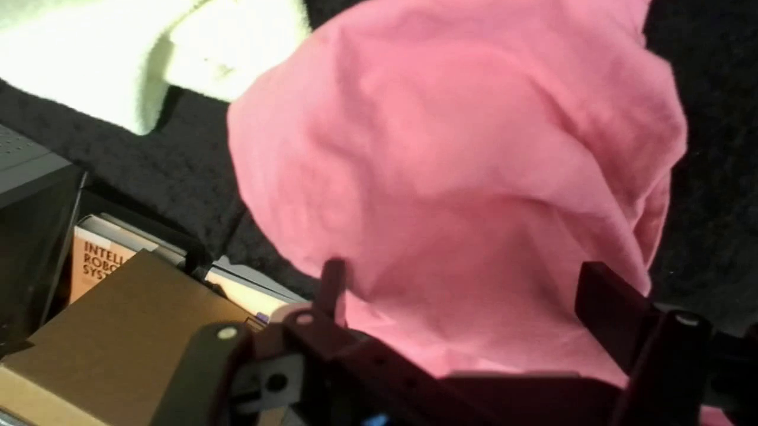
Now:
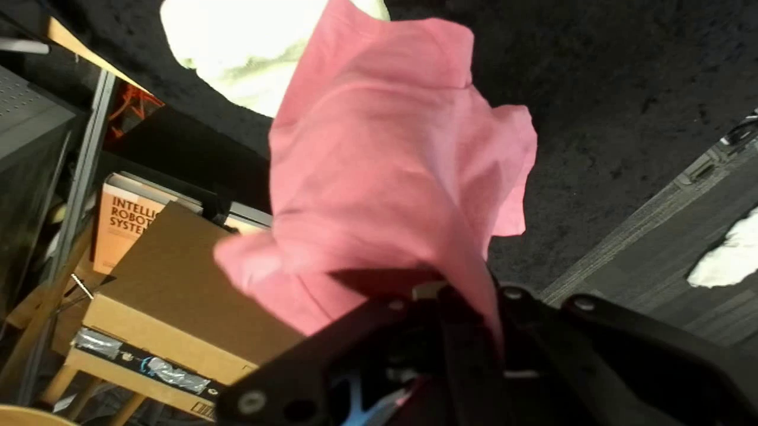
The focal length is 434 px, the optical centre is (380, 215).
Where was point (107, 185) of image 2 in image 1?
[78, 228]
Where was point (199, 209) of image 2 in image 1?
[180, 260]
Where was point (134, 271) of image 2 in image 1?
[63, 336]
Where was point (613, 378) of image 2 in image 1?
on the gripper
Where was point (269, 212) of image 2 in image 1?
[260, 266]
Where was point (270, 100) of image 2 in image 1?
[76, 82]
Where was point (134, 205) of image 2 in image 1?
[106, 252]
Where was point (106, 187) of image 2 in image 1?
[77, 230]
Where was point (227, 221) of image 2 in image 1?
[208, 276]
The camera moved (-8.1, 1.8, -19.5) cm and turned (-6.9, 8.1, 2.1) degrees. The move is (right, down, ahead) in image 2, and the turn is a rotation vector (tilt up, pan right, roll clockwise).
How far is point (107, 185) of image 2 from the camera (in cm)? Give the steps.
Match in image 1: (78, 228)
Lens distortion: small
Corrected for the turn = (78, 228) rotated by (6.9, -8.1, -2.1) degrees = (-25, 188)
Disparity in x = -25 - 107 = -132 px
Pixels from centre = -25 - 380 = -405 px
Depth = (focal length * move right - pixels from centre * move ahead) / disparity = (434 * (-8.1) - (-405) * (-19.5)) / (-132) = (-3515.4 - 7897.5) / (-132) = -11412.9 / (-132) = 86.5 cm
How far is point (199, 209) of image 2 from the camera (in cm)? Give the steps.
Match in image 1: (180, 260)
Lens distortion: small
Corrected for the turn = (180, 260) rotated by (6.9, -8.1, -2.1) degrees = (102, 218)
Disparity in x = 102 - 199 = -97 px
Pixels from centre = 102 - 380 = -278 px
Depth = (focal length * move right - pixels from centre * move ahead) / disparity = (434 * (-8.1) - (-278) * (-19.5)) / (-97) = (-3515.4 - 5421) / (-97) = -8936.4 / (-97) = 92.1 cm
